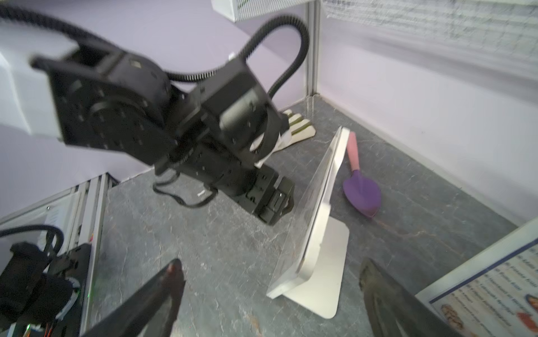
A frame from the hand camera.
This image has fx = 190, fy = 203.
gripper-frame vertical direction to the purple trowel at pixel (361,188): down
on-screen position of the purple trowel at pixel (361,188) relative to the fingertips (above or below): above
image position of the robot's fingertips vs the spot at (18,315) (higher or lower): higher
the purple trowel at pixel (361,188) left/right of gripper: right
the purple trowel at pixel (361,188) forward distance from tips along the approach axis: 10.8 in
